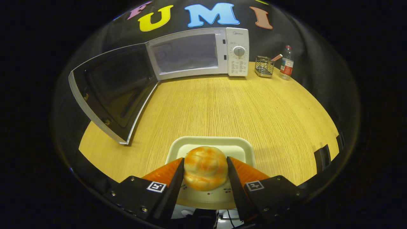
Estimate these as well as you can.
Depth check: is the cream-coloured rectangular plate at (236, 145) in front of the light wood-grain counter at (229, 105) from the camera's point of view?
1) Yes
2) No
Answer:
1
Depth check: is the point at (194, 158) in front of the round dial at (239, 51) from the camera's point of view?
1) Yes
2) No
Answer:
1
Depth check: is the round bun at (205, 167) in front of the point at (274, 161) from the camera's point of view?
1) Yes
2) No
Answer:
1
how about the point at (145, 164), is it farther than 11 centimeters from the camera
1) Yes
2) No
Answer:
1
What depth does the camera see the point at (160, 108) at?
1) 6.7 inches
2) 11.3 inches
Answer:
2
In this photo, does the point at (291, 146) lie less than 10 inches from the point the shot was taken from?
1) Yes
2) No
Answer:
1
